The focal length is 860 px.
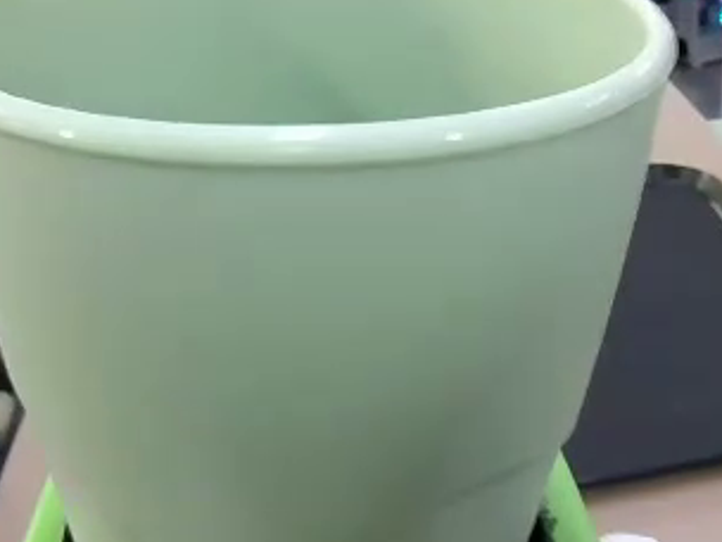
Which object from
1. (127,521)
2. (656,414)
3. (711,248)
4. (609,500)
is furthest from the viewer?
(711,248)

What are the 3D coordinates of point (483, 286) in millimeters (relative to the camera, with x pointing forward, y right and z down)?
(68, 10, 1)

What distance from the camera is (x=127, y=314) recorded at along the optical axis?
0.067 m

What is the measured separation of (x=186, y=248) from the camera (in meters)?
0.061

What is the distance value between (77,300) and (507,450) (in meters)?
0.044

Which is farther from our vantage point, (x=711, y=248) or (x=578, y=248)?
(x=711, y=248)

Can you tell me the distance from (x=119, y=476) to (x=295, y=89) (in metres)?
0.067

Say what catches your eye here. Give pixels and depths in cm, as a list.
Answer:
- cup (288, 300): 6.4 cm

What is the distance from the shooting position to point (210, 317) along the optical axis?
0.065 metres

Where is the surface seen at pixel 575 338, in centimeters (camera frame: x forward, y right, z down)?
(8.2, 2.1, 0.7)

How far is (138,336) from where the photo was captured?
6.8 centimetres

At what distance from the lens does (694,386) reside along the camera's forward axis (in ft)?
1.697

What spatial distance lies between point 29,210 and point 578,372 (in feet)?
0.183

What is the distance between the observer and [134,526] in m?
0.086

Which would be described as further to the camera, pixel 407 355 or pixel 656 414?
pixel 656 414

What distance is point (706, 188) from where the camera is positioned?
696mm

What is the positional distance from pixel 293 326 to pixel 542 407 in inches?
1.26

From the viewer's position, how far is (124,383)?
0.236ft
